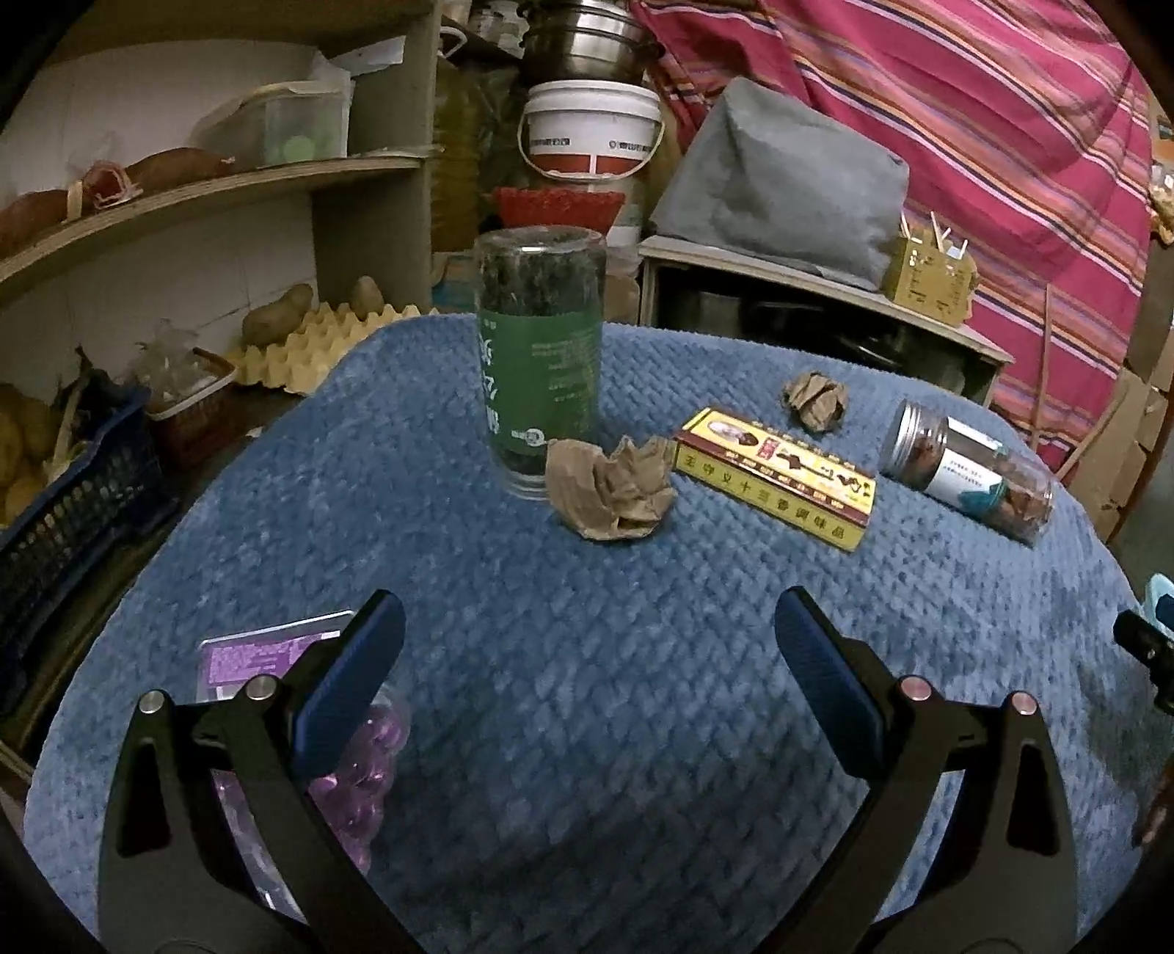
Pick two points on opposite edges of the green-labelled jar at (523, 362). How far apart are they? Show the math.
True span ≈ 5.4 cm
Edges: (480, 362), (599, 362)
Span in pixels = 599 − 480 = 119 px
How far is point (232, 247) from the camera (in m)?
0.48
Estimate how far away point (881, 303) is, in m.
0.61
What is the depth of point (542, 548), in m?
0.20
